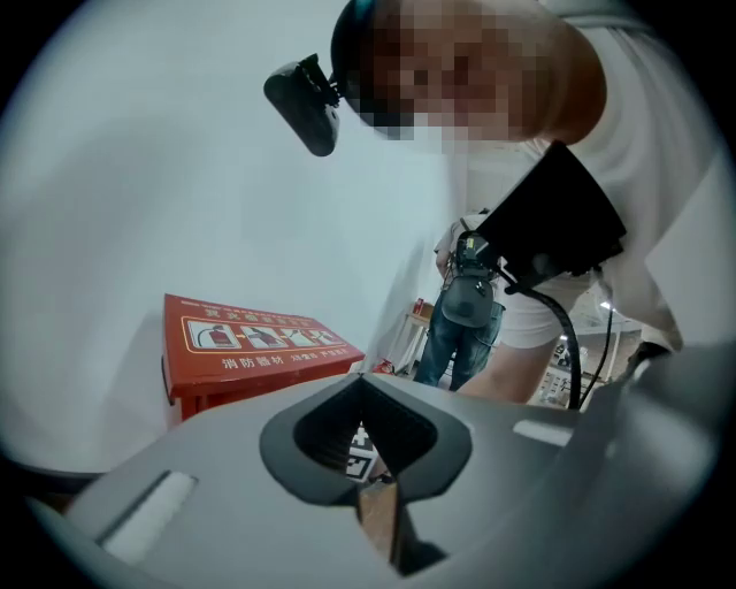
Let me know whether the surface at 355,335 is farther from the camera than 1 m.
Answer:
no
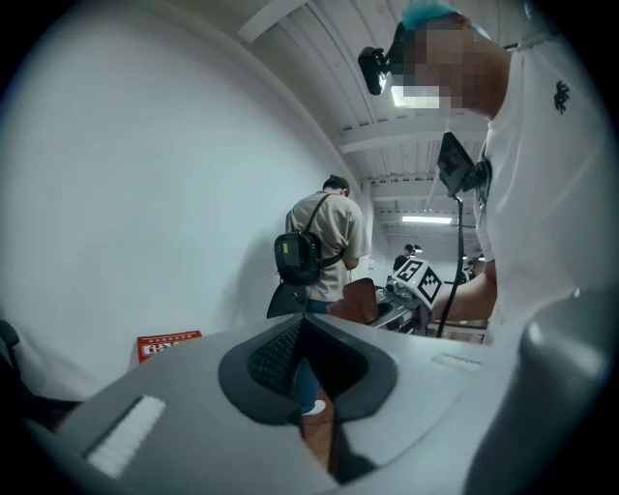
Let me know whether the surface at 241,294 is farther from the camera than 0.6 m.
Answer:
yes
